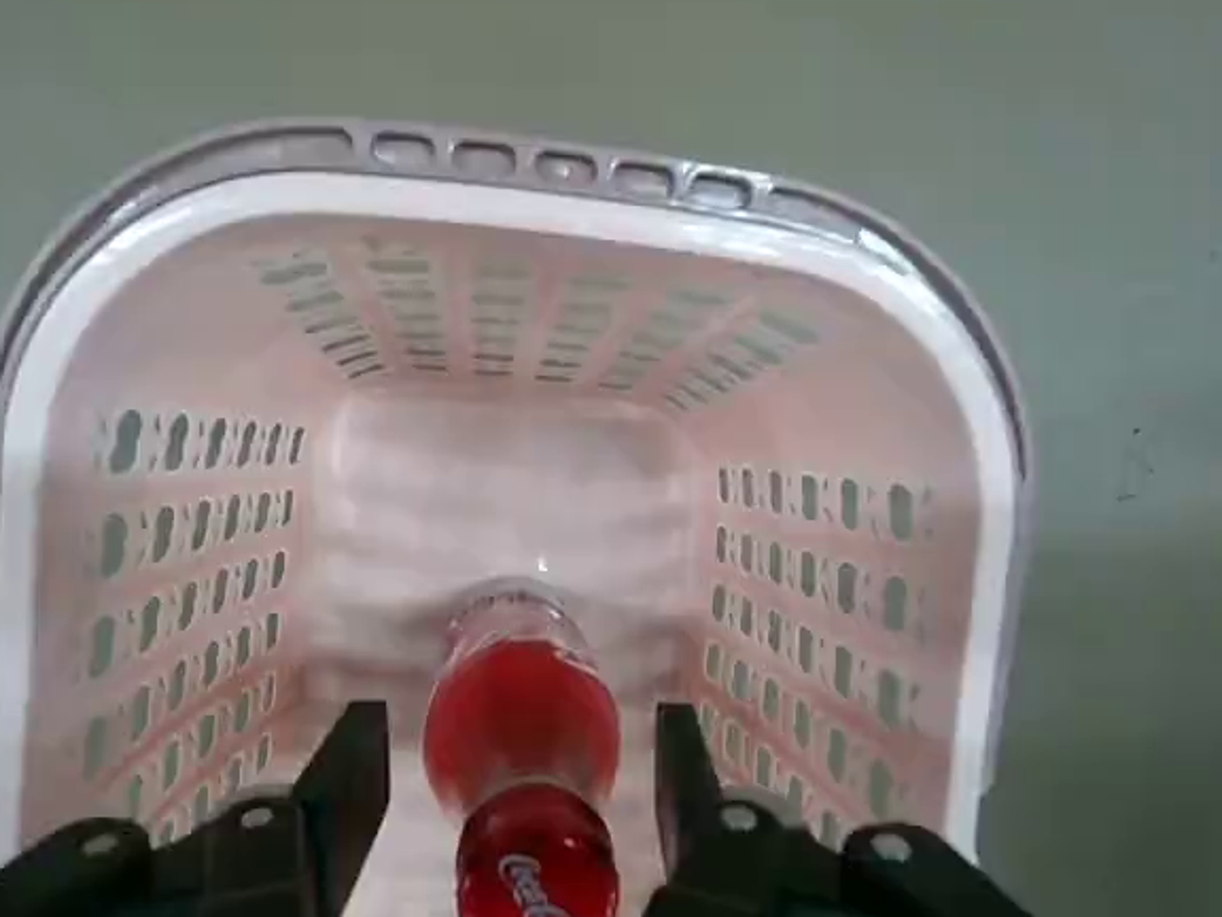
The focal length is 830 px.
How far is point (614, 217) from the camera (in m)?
0.150
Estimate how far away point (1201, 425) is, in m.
0.351
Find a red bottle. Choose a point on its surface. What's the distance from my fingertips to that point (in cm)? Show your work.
Where the fingertips would meet: at (524, 739), depth: about 15.6 cm
Red bottle: at (525, 727), depth: about 17.7 cm
Ahead = object depth - fingertip depth = 17.7 - 15.6 = 2.1 cm
Right of the fingertips: about -0.1 cm
Down from the fingertips: about 0.4 cm
Straight-line distance = sqrt(ahead^2 + right^2 + down^2) = sqrt(2.1^2 + (-0.1)^2 + 0.4^2) = 2.1 cm
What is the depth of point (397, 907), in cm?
31.8
